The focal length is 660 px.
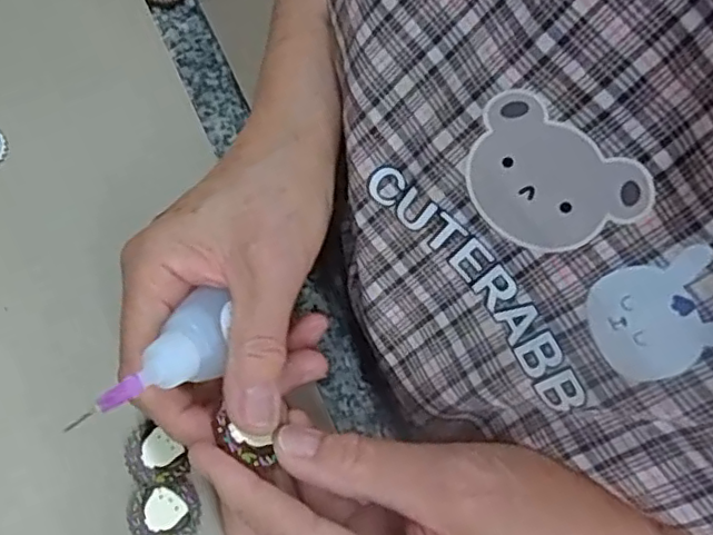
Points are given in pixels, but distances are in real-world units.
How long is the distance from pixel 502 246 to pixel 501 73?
0.176 feet

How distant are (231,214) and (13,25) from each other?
0.819ft

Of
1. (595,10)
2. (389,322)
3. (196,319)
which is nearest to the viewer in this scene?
(595,10)

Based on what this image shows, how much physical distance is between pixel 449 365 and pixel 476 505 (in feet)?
0.155

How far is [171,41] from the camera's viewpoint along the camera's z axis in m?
0.360

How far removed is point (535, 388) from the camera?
0.217 metres

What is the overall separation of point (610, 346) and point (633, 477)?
0.040m

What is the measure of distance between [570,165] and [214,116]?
198 mm

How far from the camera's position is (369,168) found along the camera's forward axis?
23.7 centimetres

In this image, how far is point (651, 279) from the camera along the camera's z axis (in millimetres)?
207

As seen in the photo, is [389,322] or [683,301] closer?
[683,301]

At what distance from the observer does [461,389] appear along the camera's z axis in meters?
0.235

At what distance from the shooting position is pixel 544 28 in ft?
0.660

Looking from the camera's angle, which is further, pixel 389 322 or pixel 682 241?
pixel 389 322

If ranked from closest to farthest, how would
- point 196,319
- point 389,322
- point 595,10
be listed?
1. point 595,10
2. point 196,319
3. point 389,322

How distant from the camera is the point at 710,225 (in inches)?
7.60

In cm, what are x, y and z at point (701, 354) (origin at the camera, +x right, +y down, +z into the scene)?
(8.8, 2.3, 19.8)

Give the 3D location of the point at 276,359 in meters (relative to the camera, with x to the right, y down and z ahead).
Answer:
(-0.028, 0.031, 0.223)

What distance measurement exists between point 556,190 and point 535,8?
0.174 ft

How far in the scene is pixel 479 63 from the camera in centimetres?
21.3

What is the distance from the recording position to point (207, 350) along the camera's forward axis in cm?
21.9

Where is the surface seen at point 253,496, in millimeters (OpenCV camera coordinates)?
(-33, 72, 205)

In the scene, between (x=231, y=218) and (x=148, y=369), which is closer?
(x=148, y=369)
